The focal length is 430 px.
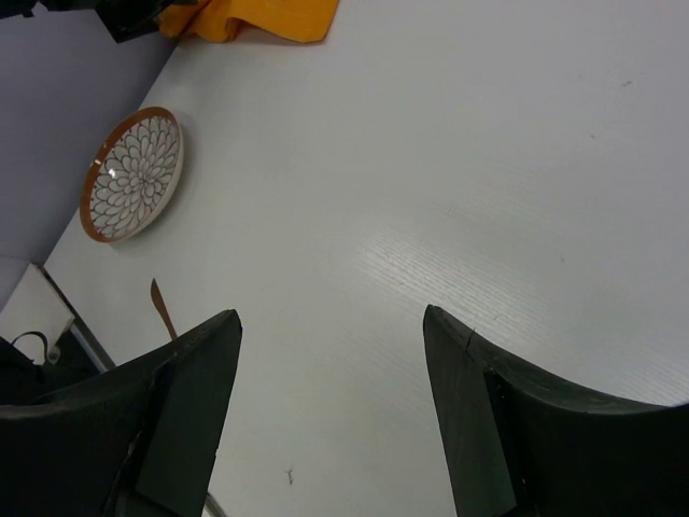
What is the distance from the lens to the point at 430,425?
1.081 feet

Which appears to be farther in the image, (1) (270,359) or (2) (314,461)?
(1) (270,359)

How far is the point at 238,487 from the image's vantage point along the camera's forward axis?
0.40m

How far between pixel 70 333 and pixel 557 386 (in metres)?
0.67

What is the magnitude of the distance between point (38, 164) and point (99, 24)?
0.23 metres

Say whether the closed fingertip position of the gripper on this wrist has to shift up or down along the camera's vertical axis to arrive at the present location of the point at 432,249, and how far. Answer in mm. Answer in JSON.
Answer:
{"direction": "up", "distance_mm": 30}

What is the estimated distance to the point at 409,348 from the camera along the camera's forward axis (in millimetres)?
354

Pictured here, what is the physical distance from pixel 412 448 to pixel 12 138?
67.4 cm

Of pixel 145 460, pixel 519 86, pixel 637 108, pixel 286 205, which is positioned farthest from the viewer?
pixel 286 205

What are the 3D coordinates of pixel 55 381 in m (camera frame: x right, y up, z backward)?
(-0.336, -0.139, -0.485)

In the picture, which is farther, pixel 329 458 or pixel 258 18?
pixel 258 18

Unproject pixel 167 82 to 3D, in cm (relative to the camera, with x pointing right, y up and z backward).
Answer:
(-27.9, 27.9, -65.6)

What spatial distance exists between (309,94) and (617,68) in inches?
12.24

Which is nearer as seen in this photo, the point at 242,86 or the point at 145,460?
the point at 145,460

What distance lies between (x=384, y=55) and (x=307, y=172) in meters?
0.15

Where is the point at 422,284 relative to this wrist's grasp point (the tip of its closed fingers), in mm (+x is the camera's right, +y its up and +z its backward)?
(70, -1, -216)

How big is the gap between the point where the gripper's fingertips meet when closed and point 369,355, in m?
0.23

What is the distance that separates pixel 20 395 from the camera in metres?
0.45

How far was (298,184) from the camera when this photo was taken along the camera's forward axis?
467 millimetres

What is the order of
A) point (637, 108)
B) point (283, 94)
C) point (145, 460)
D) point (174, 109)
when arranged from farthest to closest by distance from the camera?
point (174, 109) → point (283, 94) → point (637, 108) → point (145, 460)

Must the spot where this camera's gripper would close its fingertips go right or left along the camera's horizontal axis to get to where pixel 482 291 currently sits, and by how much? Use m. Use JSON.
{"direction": "right", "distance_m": 0.114}

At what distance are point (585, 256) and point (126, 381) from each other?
31.7 centimetres

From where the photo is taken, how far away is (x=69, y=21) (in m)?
0.58

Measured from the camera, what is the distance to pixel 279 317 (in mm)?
428

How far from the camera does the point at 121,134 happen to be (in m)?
0.62

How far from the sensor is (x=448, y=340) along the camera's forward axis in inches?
4.53

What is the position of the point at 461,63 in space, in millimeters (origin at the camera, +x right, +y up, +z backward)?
(112, 195, -415)
